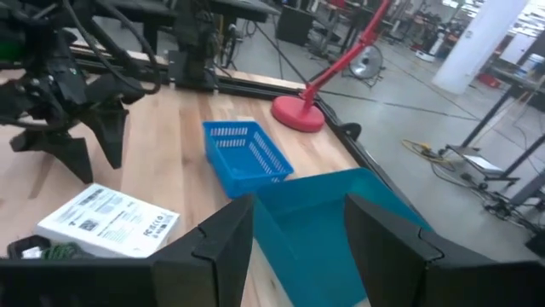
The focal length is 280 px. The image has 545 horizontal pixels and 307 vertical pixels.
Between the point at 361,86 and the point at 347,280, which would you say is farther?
the point at 361,86

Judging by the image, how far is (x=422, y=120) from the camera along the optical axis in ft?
12.270

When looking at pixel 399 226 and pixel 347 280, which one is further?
pixel 347 280

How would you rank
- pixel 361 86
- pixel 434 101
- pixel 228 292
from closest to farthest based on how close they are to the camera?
pixel 228 292
pixel 361 86
pixel 434 101

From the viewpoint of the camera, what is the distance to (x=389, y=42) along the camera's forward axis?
204.14 inches

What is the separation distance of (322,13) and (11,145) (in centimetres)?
475.1

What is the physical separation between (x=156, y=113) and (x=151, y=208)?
0.281 meters

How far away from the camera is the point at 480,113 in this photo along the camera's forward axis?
4258 millimetres

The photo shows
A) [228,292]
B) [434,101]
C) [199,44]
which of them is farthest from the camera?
[434,101]

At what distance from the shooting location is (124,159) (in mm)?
443

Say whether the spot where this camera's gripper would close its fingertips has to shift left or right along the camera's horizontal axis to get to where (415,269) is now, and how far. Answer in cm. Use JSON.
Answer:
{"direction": "right", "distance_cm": 2.1}

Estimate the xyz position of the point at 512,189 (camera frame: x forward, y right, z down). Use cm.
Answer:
(280.0, 243.3, 35.4)

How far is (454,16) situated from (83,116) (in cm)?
600.0

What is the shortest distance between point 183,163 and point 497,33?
5139 millimetres

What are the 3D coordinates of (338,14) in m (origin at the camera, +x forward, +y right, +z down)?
(4.289, 1.007, -2.189)

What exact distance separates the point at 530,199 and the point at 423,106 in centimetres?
200.5

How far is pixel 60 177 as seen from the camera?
37.8 centimetres

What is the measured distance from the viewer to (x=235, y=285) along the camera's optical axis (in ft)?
0.255

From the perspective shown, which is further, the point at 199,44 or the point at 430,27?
the point at 430,27

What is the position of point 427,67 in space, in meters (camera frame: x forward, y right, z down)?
(4.997, 2.799, -1.582)

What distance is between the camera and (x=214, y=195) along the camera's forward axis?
0.440m

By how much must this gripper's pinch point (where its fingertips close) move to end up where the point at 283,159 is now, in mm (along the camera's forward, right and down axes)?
(376, 7, -10)

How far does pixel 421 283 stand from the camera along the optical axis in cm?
6.0

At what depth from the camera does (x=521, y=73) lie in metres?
2.757

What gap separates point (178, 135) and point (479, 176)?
3.335 metres

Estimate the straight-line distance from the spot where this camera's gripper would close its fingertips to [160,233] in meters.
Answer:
0.266

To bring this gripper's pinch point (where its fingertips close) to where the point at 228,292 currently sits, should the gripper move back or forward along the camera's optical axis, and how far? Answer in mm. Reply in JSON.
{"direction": "back", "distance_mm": 39}
